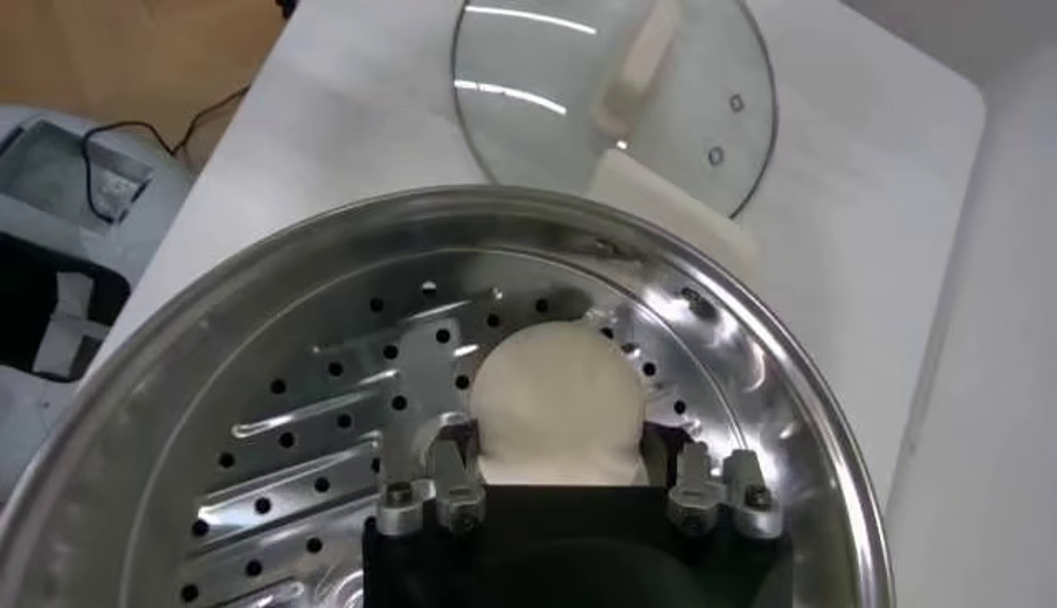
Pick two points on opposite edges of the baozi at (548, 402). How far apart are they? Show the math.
True size ≈ 7.8 cm
Edges: (469, 401), (644, 404)
Apparent size = √((644 - 469)² + (404 - 401)²) = 175 px
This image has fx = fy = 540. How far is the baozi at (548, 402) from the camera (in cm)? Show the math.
Distance from the camera = focal length · true size / apparent size = 540 · 7.8 / 175 = 24.1 cm
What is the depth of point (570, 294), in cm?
26.6
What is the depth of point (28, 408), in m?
0.771
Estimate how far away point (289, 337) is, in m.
0.252
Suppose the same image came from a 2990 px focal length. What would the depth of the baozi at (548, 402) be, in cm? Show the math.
Distance from the camera = focal length · true size / apparent size = 2990 · 7.8 / 175 = 133.3 cm
